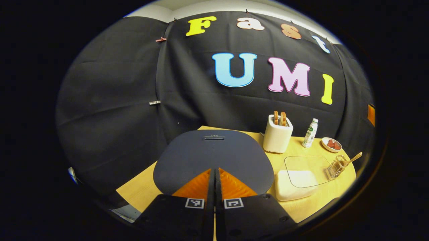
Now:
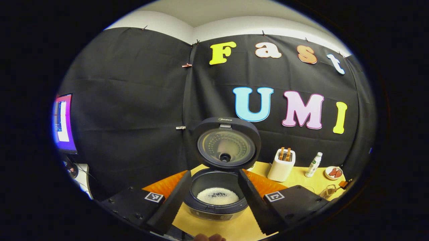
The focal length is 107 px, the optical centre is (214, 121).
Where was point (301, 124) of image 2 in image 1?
[288, 90]
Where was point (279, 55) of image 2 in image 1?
[262, 28]
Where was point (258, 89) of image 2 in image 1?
[241, 55]
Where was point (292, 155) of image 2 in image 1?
[287, 121]
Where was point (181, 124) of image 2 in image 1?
[155, 98]
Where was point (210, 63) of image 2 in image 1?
[187, 34]
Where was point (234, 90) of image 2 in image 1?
[214, 56]
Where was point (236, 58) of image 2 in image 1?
[216, 28]
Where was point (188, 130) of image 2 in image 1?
[163, 105]
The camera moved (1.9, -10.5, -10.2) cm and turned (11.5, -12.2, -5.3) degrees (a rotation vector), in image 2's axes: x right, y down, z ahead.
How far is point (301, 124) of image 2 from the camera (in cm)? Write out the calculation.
Match in image 1: (288, 90)
Lens distortion: too large to triangulate
Estimated depth ≈ 61.1 cm
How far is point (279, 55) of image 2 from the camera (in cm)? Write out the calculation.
Match in image 1: (262, 28)
Lens distortion: too large to triangulate
Estimated depth ≈ 60.1 cm
